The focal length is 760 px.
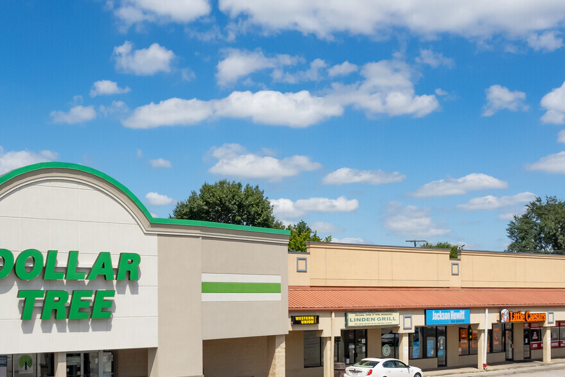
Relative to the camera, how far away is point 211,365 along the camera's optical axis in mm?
36315

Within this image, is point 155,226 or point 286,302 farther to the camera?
point 286,302

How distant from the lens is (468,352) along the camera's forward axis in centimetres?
4791

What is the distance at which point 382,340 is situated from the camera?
43214 mm

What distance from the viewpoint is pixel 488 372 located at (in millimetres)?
45608

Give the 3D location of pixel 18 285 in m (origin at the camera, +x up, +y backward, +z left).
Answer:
(-3.43, -26.23, 9.46)

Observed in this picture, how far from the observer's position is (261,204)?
73.7 metres

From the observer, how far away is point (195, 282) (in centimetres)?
3137

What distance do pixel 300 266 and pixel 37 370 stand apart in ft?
48.4

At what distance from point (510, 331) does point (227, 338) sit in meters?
24.4

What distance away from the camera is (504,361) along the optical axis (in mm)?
50933

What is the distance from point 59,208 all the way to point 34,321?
14.0 feet

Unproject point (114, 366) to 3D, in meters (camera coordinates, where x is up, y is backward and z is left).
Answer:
(-8.18, -33.88, 7.74)

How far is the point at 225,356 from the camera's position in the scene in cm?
3696

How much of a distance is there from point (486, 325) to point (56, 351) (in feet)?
91.5

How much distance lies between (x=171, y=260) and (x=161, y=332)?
117 inches

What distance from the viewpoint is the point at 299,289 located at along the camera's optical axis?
3935 cm

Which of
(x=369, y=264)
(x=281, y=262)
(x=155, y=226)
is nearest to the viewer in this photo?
(x=155, y=226)

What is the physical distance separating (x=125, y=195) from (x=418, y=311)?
19651 millimetres

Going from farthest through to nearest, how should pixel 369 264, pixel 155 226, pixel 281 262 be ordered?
pixel 369 264, pixel 281 262, pixel 155 226

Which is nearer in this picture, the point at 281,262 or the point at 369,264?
the point at 281,262

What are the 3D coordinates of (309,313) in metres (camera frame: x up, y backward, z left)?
(-6.10, -37.04, -1.29)
